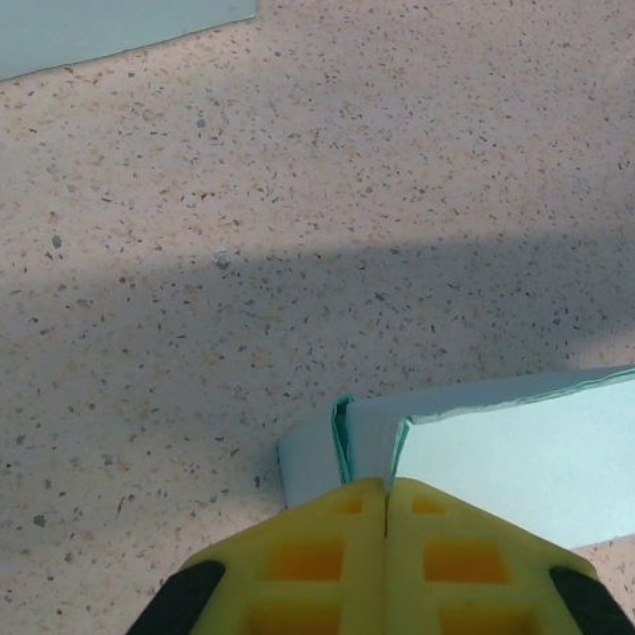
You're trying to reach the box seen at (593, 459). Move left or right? right
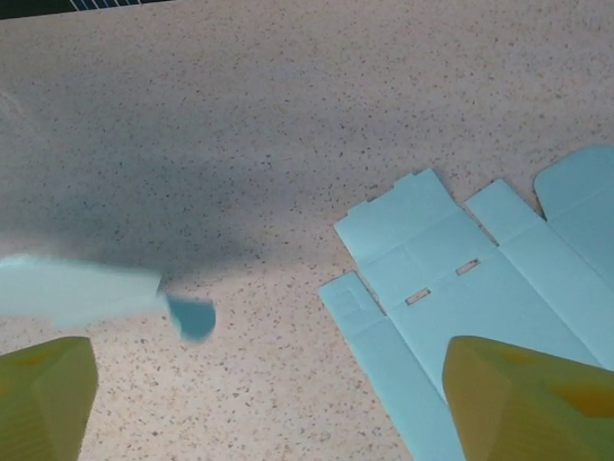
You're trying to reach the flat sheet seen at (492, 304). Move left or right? right
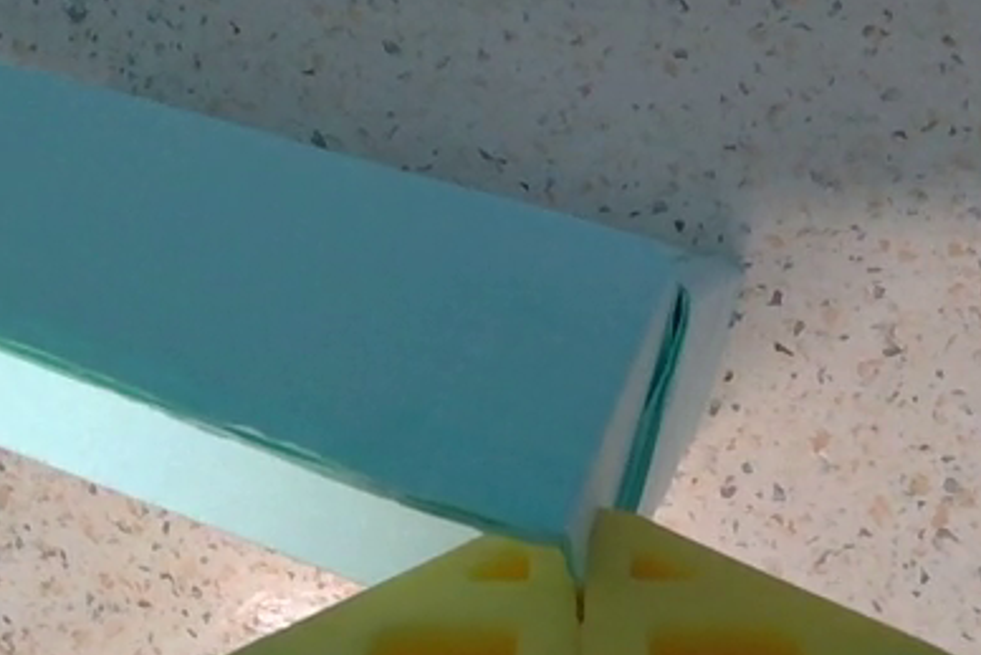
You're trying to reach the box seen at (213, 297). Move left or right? left
